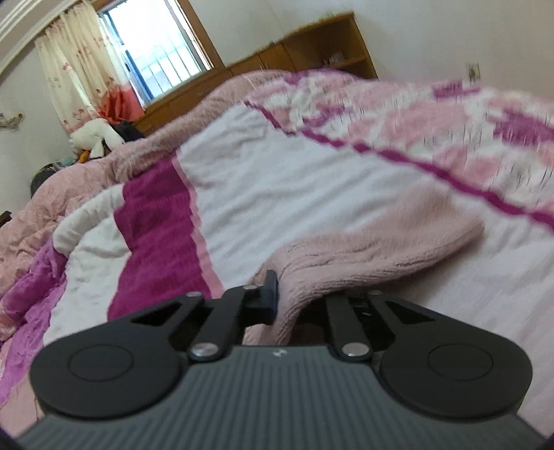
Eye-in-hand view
- the surface at (395, 102) depth: 337 millimetres
- camera-to-pink-and-white patterned quilt at (433, 138) distance: 220 millimetres
- the surface at (325, 379) depth value: 46 millimetres
- more remote of the surface at (143, 136) and the surface at (213, 68): the surface at (213, 68)
- the surface at (137, 156)-the surface at (375, 131) closer to camera: the surface at (375, 131)
